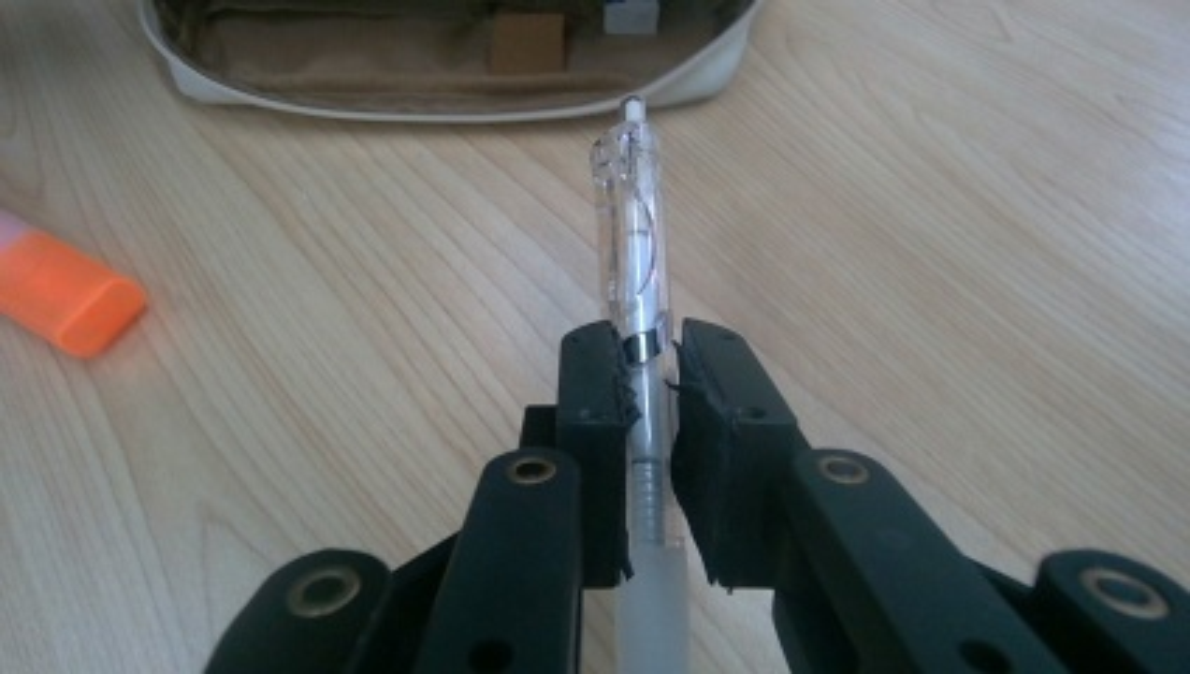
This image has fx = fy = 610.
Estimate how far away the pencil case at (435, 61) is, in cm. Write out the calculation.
True size ~ 19.6 cm
Endpoints: (166, 61), (739, 61)
Size in pixels = 739 - 166 = 573 px
Depth = focal length * true size / size in pixels = 610 * 19.6 / 573 = 20.9 cm
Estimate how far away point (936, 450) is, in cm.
14.4
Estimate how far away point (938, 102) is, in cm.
19.7
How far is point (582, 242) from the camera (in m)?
0.180
